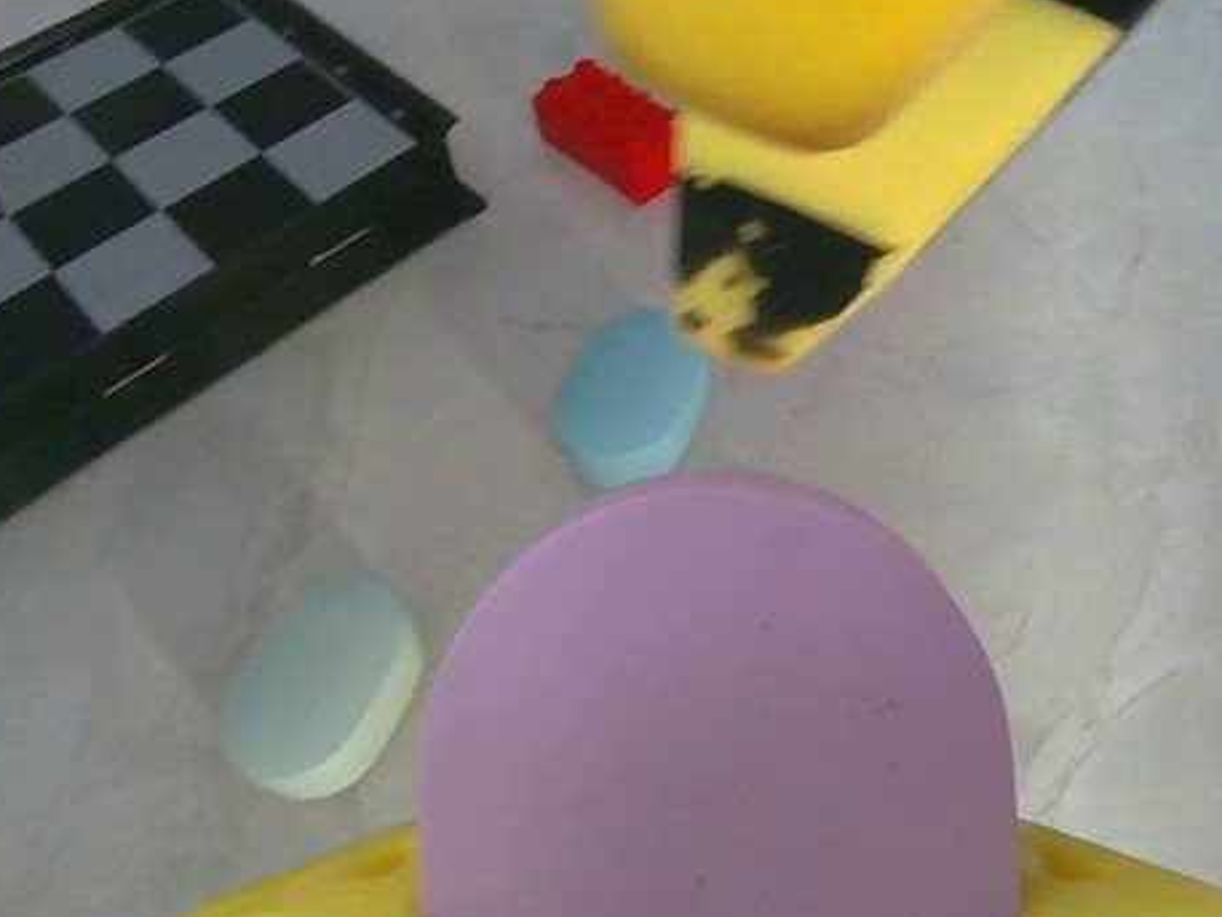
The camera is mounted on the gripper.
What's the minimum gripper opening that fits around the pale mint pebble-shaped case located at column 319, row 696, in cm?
Approximately 4.3 centimetres.
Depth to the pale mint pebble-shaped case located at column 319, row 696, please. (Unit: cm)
Approximately 26.8 centimetres.
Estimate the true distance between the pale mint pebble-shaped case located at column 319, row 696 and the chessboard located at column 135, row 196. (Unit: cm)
Approximately 20.7 centimetres.
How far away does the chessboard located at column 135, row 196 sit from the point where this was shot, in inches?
Approximately 14.3 inches.
